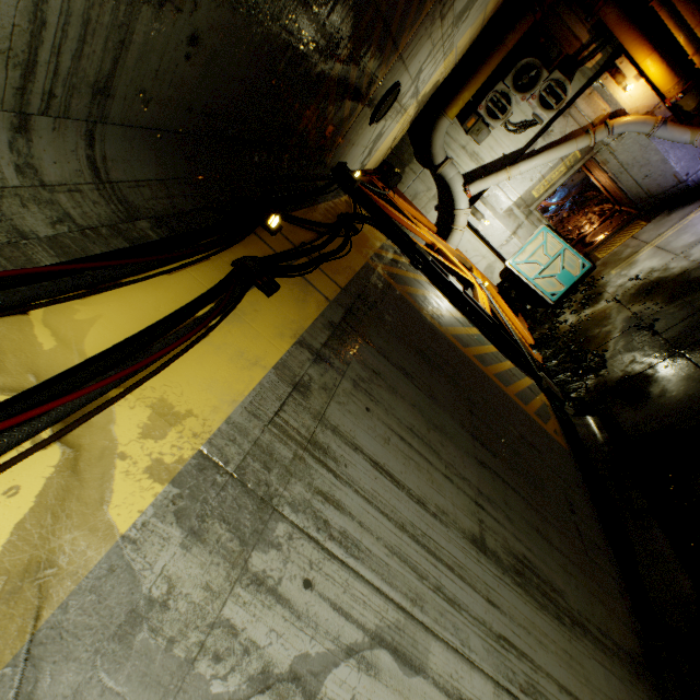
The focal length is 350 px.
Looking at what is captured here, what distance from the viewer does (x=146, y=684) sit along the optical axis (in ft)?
3.67

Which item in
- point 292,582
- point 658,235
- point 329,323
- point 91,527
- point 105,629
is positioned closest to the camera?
point 105,629

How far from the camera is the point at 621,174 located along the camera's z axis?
1034 cm

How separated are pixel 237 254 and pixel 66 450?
2.04m

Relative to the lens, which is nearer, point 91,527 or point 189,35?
point 91,527

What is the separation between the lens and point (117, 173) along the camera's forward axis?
2400 millimetres

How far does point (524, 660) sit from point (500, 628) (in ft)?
0.74

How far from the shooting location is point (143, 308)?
2014mm

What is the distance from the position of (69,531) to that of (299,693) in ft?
3.48

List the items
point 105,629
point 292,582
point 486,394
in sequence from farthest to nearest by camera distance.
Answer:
point 486,394
point 292,582
point 105,629

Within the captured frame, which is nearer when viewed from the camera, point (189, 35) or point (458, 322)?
point (189, 35)

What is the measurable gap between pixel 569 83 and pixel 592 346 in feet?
22.7

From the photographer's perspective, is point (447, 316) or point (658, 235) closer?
point (447, 316)

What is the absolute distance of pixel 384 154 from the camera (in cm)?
1089

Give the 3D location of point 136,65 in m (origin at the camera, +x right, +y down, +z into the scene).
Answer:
(-1.27, -1.69, 2.08)

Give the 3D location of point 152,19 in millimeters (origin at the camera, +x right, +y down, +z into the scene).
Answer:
(-1105, -1852, 1959)

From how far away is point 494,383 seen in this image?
536 cm

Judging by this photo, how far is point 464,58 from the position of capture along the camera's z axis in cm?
993

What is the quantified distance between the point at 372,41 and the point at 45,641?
235 inches

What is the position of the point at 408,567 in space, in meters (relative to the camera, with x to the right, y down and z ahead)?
(0.35, 1.30, 2.09)

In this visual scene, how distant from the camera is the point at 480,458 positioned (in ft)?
11.6

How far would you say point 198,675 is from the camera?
1208 millimetres

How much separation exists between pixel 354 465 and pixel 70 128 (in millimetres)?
2638
